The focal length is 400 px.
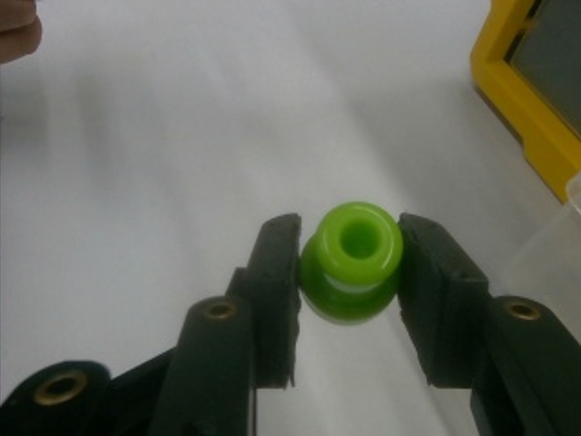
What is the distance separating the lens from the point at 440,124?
248mm

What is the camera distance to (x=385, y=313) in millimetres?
181

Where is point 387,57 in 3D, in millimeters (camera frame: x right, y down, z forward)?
(70, -116, 281)

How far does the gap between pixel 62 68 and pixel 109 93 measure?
0.132 ft

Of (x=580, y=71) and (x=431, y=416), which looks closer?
(x=431, y=416)

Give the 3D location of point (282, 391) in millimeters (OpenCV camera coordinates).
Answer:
(-3, 71, 163)

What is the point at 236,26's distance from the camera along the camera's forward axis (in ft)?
0.96

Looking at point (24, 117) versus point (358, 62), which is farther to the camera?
point (358, 62)

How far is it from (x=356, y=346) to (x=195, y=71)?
0.656ft

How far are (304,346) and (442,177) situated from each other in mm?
126

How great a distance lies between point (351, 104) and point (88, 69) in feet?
0.56

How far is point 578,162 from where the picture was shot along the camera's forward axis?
20.3cm

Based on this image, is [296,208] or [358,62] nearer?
[296,208]

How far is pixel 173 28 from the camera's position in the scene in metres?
0.29

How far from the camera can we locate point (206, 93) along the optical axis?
25.4cm

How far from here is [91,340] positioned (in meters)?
0.17

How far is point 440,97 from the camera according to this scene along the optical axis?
0.858 feet
